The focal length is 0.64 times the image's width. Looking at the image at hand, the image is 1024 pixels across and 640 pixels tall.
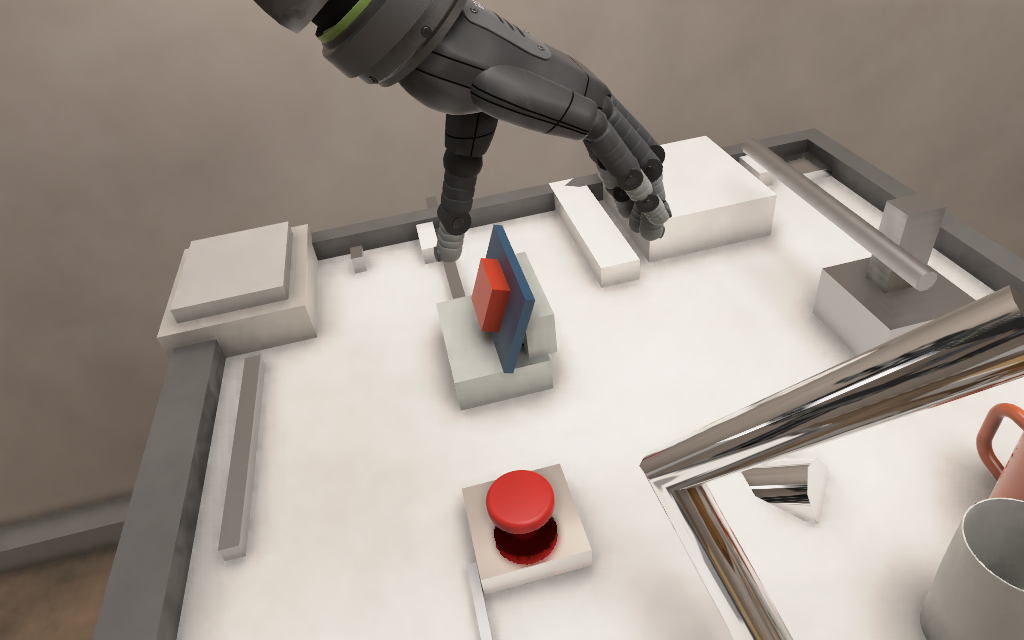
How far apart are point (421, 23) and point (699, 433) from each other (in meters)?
0.254

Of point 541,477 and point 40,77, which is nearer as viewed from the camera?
point 541,477

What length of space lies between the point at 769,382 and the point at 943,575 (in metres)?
0.261

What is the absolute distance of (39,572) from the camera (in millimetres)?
1627

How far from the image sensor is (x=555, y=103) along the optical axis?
0.847ft

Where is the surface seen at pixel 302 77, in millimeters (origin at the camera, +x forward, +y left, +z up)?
(1183, 375, 435)

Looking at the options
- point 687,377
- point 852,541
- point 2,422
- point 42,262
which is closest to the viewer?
point 852,541

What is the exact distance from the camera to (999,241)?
1.849m

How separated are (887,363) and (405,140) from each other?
3.718 ft

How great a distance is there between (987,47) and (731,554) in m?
1.611

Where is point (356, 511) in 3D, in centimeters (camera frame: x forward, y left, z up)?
(60.1, 14.2, -17.4)

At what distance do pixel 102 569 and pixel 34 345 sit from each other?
0.606m

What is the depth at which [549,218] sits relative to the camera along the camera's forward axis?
38.20 inches

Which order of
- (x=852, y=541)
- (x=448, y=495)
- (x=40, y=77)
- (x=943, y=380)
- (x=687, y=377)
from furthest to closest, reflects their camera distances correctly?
(x=40, y=77) → (x=687, y=377) → (x=448, y=495) → (x=852, y=541) → (x=943, y=380)

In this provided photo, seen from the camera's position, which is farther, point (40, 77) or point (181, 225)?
point (181, 225)

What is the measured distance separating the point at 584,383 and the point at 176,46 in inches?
36.46

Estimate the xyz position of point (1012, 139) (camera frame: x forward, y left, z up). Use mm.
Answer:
(1639, -1243, 448)

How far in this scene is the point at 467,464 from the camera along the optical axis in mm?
630

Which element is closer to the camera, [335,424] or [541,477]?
[541,477]

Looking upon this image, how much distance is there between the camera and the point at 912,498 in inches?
21.68

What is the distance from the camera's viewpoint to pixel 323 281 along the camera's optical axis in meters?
0.905

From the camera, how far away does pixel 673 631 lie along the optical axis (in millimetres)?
487

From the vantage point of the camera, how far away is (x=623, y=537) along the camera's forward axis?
21.71 inches
